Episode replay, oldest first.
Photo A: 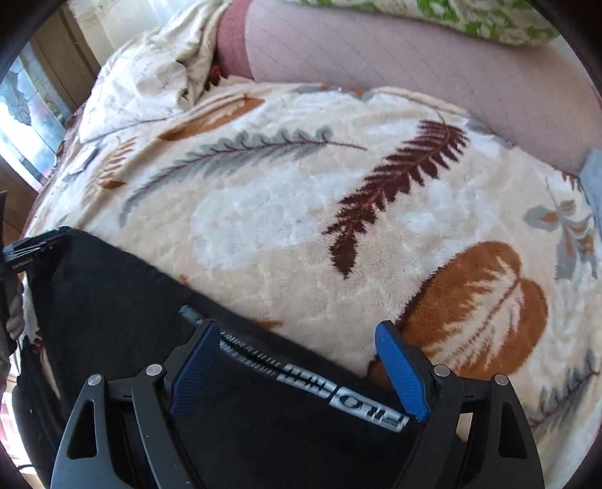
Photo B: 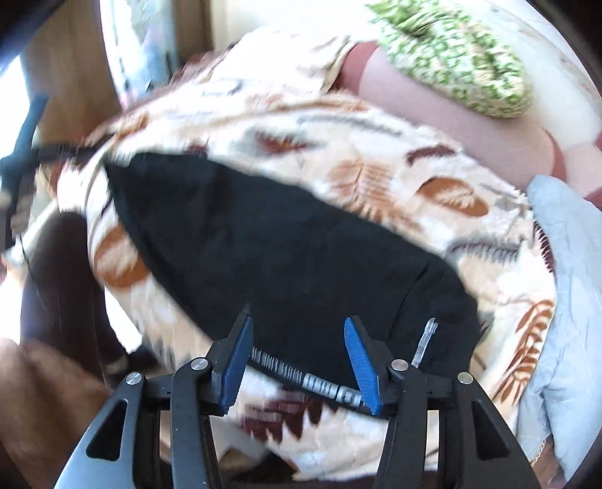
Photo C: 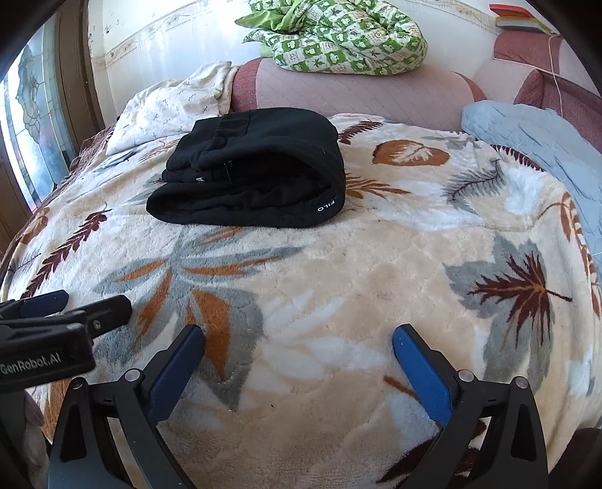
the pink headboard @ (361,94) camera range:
46 centimetres
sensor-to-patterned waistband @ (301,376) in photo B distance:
18 centimetres
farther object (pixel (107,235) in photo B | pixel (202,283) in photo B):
pixel (107,235) in photo B
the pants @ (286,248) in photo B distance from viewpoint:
23 centimetres
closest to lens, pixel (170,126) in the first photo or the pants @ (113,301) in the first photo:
the pants @ (113,301) in the first photo
